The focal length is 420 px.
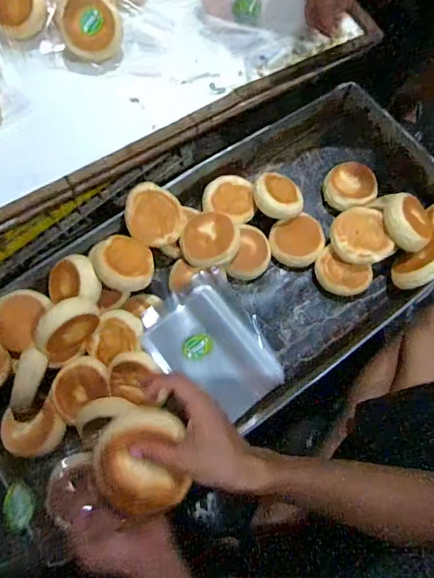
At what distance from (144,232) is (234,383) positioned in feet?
0.907

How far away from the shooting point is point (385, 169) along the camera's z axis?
2.565 ft

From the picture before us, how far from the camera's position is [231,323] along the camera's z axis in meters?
0.662

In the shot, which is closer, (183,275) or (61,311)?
(61,311)

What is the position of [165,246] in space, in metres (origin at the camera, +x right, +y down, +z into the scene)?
(-0.086, -0.071, 0.692)

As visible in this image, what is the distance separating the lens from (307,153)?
801 mm

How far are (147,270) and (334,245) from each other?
307 mm

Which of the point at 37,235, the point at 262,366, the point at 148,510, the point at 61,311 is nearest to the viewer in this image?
the point at 148,510

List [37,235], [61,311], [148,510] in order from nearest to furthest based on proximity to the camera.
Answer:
[148,510], [61,311], [37,235]

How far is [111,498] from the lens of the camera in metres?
0.390

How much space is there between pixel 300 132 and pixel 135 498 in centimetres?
67.6

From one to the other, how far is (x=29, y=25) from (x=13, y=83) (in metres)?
0.100

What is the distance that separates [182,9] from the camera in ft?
2.330

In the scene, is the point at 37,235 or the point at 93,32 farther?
the point at 37,235

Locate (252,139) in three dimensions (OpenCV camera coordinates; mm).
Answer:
(63, -268, 746)

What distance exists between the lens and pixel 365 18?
721mm

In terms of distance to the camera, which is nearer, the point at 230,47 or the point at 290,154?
the point at 230,47

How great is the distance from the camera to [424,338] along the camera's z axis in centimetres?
61.0

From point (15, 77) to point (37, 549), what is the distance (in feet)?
2.191

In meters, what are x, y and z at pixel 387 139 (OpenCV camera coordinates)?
(0.313, -0.275, 0.764)

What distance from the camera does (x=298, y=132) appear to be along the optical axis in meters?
0.788

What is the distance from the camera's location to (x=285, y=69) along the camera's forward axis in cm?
68.8

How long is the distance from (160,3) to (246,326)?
22.06 inches
